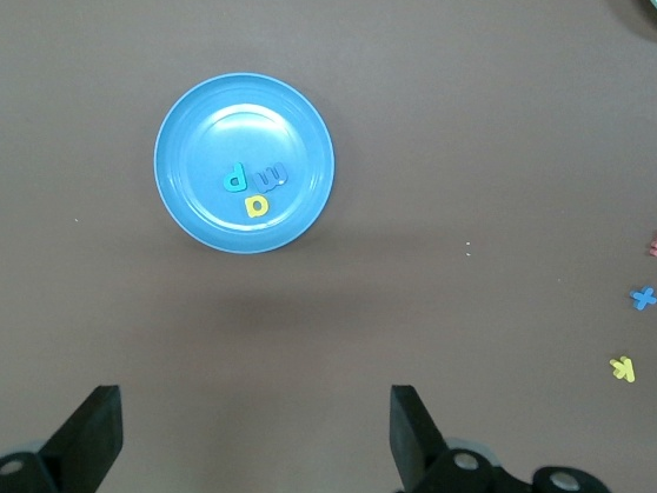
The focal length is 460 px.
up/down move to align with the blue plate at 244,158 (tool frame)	up 0.104 meters
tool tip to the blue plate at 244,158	0.378 meters
